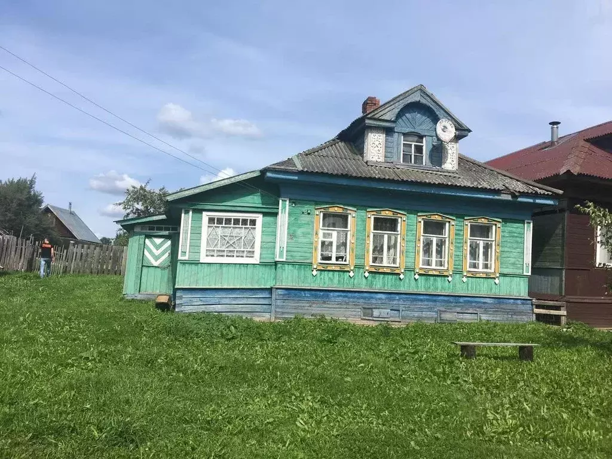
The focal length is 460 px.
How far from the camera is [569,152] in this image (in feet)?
49.6

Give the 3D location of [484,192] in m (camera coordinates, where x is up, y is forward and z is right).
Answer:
(1.01, 12.63, 4.91)

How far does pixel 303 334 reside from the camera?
9727 millimetres

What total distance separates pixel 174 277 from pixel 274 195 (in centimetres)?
423

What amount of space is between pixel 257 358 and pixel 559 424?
4.36 meters

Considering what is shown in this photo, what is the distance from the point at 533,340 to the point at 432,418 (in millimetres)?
5786

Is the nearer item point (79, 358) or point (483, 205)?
point (79, 358)

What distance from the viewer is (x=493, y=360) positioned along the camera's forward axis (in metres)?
8.04

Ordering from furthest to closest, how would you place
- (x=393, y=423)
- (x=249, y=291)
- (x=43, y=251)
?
1. (x=43, y=251)
2. (x=249, y=291)
3. (x=393, y=423)

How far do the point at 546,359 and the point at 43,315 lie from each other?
394 inches

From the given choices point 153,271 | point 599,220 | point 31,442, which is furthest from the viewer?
point 153,271

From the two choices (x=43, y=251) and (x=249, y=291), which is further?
(x=43, y=251)

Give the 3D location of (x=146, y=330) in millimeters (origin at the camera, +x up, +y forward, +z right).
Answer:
(-1981, 9008, -3115)

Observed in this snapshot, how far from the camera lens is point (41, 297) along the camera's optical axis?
12.7 m

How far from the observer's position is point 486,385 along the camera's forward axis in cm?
675

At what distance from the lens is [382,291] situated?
40.0 ft

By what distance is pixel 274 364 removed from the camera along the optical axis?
7273mm

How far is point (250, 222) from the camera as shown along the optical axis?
39.2 ft

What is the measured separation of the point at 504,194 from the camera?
1270 cm

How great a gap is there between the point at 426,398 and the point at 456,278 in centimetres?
719

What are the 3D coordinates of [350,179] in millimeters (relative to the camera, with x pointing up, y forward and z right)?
(1291, 11914, 1152)

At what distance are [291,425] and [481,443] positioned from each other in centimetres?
204

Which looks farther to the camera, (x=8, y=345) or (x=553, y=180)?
(x=553, y=180)
